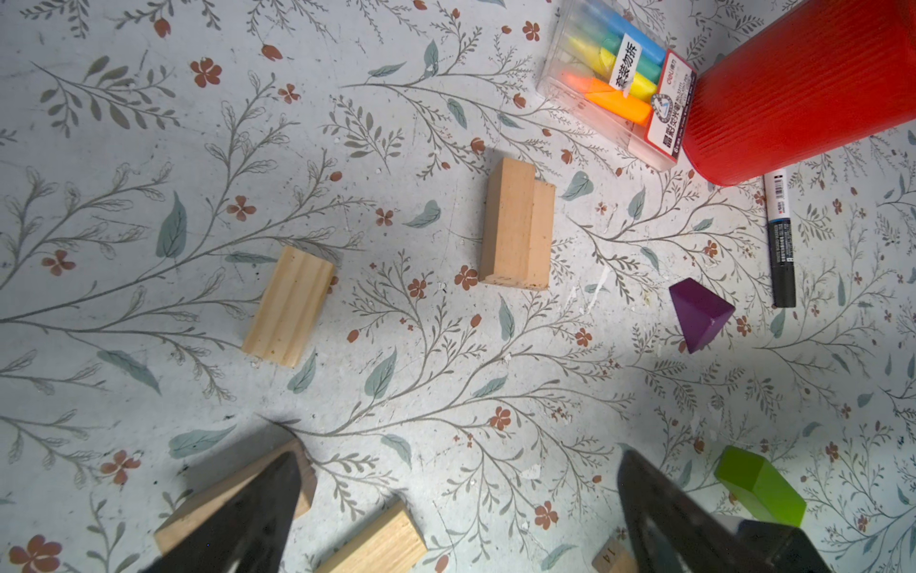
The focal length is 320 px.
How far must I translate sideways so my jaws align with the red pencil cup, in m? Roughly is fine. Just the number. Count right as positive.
0.24
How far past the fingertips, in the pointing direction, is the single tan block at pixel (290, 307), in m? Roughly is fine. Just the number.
0.10
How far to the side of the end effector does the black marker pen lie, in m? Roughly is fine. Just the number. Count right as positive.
0.32
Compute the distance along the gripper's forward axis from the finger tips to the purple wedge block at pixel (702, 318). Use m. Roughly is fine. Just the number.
0.16
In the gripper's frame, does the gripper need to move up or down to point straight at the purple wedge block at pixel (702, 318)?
down
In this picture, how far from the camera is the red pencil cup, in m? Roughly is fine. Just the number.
0.22
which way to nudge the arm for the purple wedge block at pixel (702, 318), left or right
right
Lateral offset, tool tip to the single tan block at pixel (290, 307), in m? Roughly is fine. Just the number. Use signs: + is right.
-0.09
